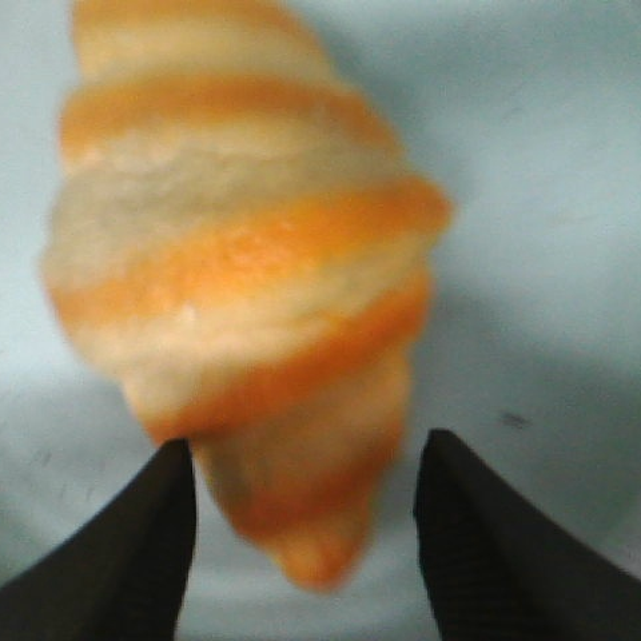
Which way is the bread located at (234, 287) from the hand, and how far along each of the hand's axes?
Options: left: 1.5 cm, up: 3.3 cm, forward: 1.2 cm | left: 1.5 cm, down: 3.3 cm, forward: 1.2 cm
left: 1.5 cm, up: 3.3 cm, forward: 1.2 cm
